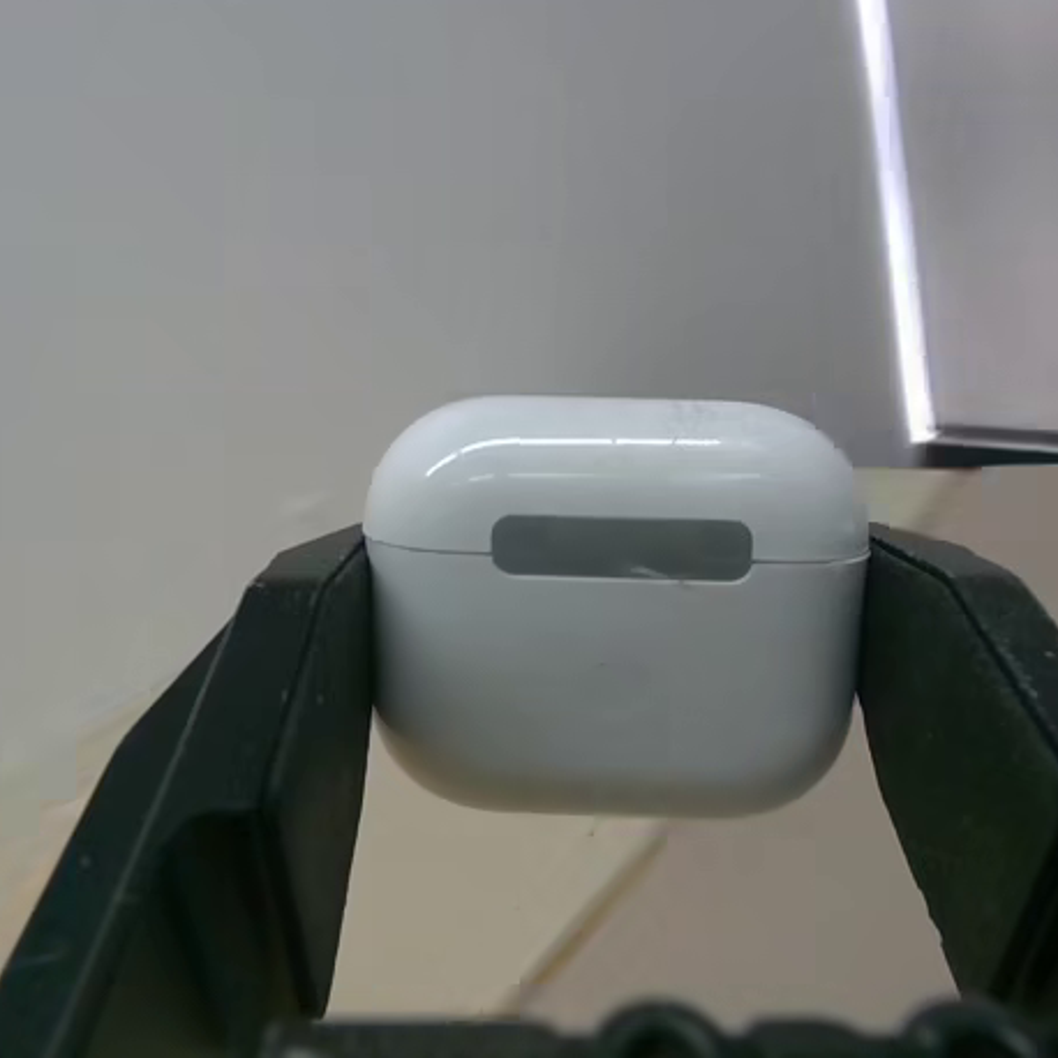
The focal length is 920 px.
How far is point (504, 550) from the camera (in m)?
0.085
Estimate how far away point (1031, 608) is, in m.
0.071
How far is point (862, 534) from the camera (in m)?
0.085
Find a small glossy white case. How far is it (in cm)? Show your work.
Location: (620, 583)
Endpoints: (375, 599), (857, 613)
Apparent size = √((857 − 375)² + (613 − 599)²) = 482 px
Real size ≈ 4.6 cm
Distance = focal length × real size ÷ apparent size = 920 × 4.6 ÷ 482 = 8.8 cm
